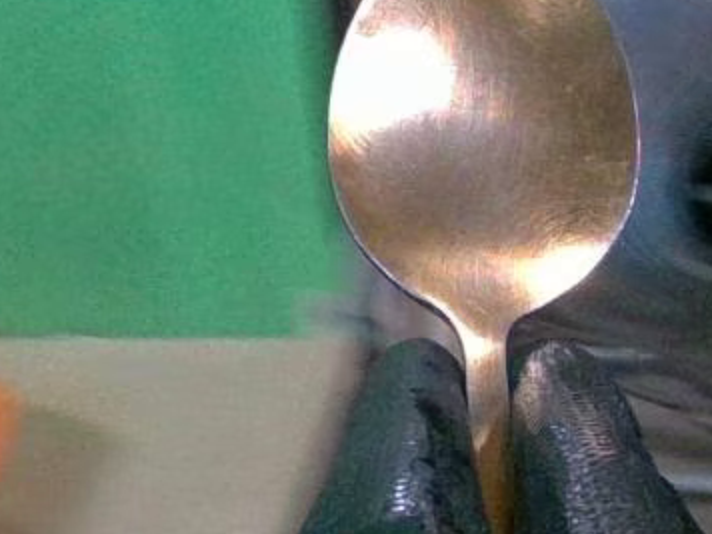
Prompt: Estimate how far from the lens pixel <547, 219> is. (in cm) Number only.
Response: 11

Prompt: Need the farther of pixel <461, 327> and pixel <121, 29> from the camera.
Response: pixel <121, 29>

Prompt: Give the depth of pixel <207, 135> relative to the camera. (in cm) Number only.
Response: 41

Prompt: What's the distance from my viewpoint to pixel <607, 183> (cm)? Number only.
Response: 11

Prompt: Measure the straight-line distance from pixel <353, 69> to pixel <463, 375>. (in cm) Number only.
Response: 5

